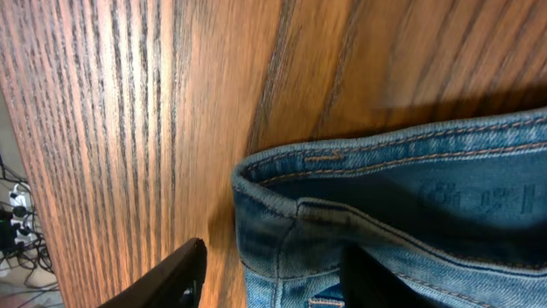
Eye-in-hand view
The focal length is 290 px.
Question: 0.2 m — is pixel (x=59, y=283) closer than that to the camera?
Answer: yep

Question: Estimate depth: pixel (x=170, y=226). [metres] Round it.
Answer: 0.10 m

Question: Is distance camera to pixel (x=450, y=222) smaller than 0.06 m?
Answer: nope

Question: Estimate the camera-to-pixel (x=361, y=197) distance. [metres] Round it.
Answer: 0.08 m

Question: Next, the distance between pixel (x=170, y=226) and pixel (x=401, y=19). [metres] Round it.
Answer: 0.09 m

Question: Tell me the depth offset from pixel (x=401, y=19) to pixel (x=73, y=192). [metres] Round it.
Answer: 0.03 m

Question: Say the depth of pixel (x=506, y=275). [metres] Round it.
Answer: 0.08 m

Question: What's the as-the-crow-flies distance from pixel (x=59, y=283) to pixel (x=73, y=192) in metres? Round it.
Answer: 0.05 m

